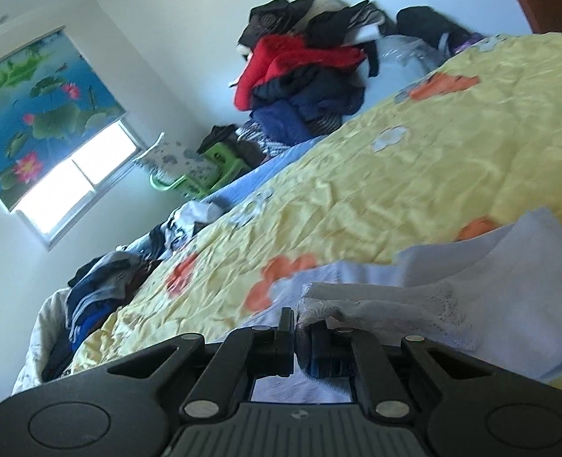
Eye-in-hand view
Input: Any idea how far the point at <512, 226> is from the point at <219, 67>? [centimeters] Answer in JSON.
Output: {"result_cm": 248}
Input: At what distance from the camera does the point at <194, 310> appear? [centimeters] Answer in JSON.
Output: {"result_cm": 43}
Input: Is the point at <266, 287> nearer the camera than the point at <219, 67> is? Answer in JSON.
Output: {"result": true}
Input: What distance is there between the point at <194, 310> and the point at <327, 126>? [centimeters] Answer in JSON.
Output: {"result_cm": 117}
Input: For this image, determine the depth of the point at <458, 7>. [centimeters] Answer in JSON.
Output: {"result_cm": 125}
